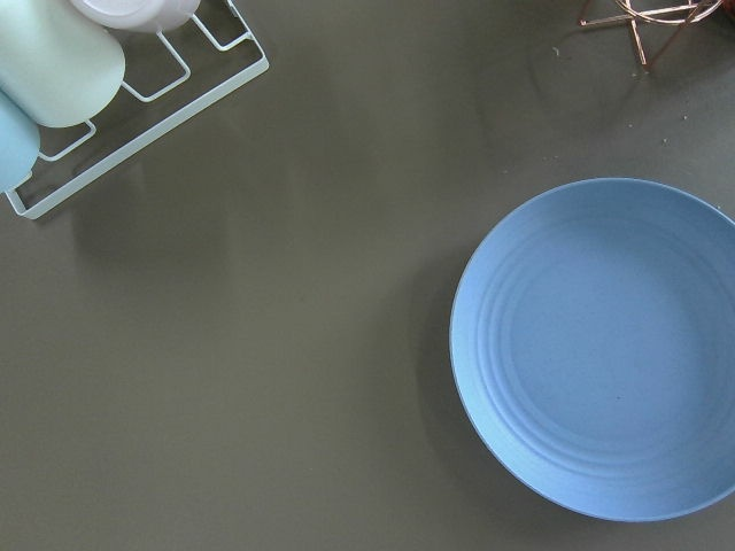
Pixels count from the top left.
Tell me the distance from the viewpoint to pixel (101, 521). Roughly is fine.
Around 391 millimetres
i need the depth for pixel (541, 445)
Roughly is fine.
Around 371 millimetres
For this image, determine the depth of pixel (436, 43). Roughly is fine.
Around 425 millimetres
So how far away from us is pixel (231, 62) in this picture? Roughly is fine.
Around 433 millimetres
